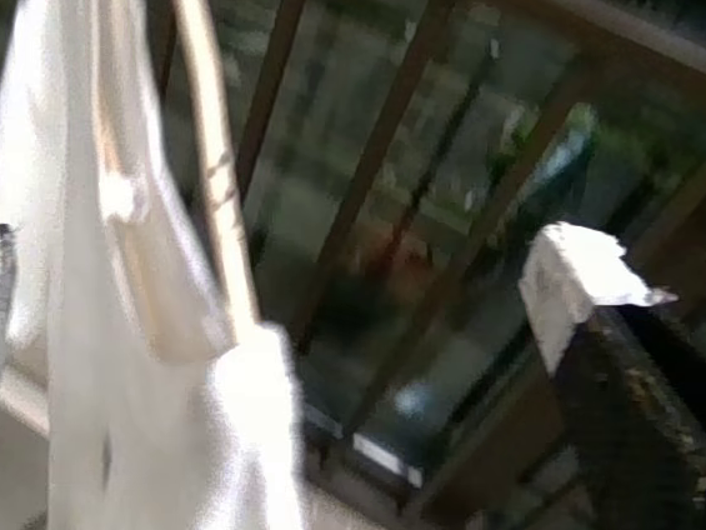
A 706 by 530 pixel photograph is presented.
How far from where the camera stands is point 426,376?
3.419 ft

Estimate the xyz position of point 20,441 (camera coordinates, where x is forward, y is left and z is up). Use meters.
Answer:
(1.364, 0.591, -0.317)

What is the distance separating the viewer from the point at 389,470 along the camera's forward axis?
116.2cm

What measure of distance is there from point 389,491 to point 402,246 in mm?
410

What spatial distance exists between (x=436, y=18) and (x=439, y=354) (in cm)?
42.0

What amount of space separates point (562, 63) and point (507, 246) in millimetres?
210

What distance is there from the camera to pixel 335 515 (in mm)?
1152

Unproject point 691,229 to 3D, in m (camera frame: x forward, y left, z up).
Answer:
(0.759, -0.285, 0.030)

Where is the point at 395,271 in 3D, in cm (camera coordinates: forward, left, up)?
(94.7, -4.4, -0.9)

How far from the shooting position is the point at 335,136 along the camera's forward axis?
86.6 cm

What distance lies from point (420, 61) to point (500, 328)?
0.321 meters

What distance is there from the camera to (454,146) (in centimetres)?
81.3

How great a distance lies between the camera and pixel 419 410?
1.090m

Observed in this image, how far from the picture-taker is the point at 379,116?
0.821 meters

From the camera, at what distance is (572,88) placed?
728 millimetres

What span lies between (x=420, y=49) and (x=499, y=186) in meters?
0.153

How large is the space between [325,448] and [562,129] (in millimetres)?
606

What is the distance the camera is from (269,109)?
870mm
